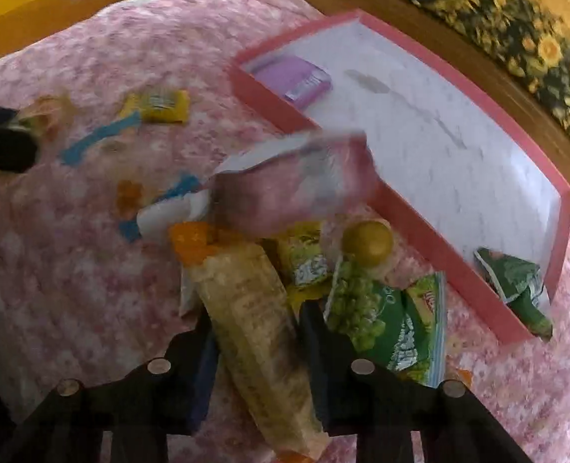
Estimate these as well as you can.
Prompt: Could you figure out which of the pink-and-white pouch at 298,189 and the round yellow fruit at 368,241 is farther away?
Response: The round yellow fruit.

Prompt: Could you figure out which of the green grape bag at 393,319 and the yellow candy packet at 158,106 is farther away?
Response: The yellow candy packet.

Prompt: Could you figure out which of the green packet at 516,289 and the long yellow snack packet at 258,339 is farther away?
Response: The green packet.

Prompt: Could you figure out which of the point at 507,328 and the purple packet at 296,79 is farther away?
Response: The purple packet at 296,79.

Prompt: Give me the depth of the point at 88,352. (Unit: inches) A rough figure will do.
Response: Approximately 4 inches.

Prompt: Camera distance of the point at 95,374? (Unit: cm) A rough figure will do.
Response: Approximately 10 centimetres.

